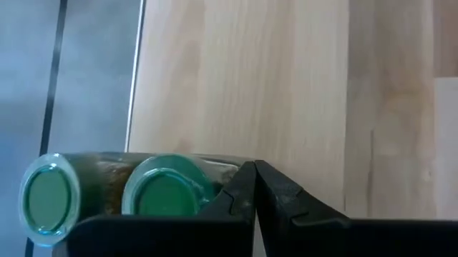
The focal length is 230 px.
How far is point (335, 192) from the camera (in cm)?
17.0
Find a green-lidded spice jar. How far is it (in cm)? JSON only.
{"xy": [74, 183], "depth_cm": 11.2}
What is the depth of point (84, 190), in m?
0.112
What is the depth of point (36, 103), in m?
1.445
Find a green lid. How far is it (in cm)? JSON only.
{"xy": [46, 195], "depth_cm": 11.2}
